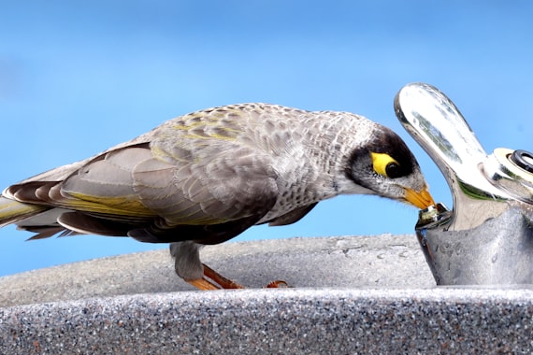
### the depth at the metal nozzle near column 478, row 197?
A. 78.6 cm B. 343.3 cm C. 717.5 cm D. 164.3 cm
A.

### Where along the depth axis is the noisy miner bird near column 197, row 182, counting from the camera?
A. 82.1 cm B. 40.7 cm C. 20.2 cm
A.

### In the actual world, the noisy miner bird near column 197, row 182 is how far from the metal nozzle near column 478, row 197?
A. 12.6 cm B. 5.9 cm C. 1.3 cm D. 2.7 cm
A.

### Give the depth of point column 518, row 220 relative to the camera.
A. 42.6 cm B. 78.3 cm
B.

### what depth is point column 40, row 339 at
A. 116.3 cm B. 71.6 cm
B.

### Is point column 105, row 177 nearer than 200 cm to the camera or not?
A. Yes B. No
A.

